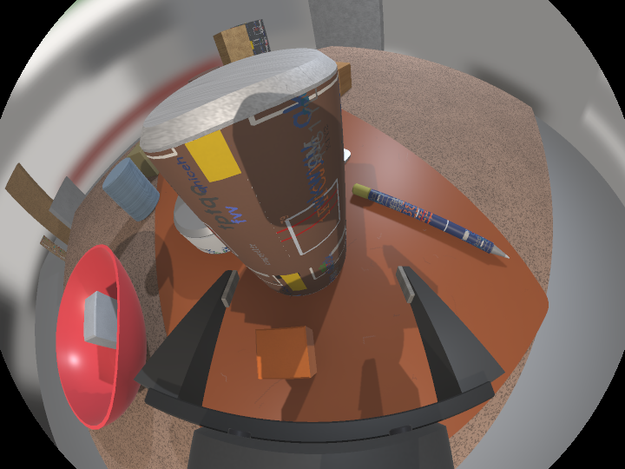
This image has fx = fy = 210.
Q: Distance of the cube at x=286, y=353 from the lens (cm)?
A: Looks like 9.1 cm.
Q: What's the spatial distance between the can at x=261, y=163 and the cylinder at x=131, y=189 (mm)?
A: About 238 mm apart.
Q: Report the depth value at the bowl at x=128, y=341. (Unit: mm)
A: Its depth is about 79 mm.
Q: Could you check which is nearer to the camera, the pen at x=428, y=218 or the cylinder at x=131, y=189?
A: The pen is in front.
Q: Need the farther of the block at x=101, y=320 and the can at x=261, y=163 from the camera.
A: That would be the block.
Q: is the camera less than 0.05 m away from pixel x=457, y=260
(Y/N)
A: N
